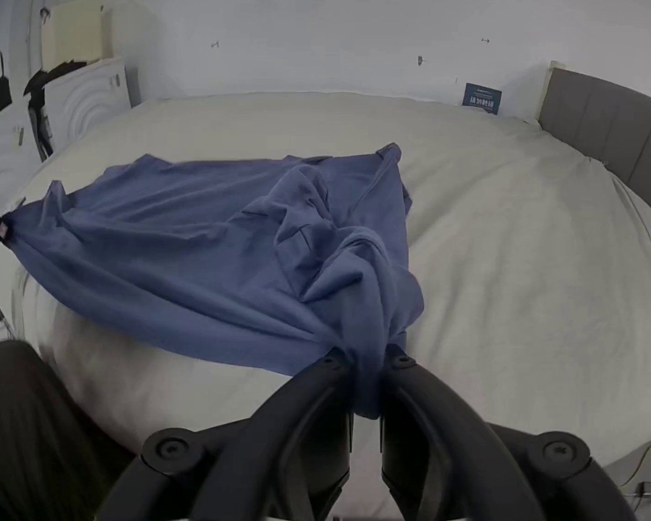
Is it the case that pixel (x=419, y=397) is closer to the camera than pixel (x=208, y=43)? (Y/N) Y
Is it the case that pixel (x=531, y=225) is closer to the camera than pixel (x=475, y=165)? (Y/N) Y
Is it the case that pixel (x=528, y=277) is closer to the camera than pixel (x=313, y=12)? (Y/N) Y
Camera-to-pixel (x=584, y=191) range? A rough figure will do. I'd estimate 34 centimeters.
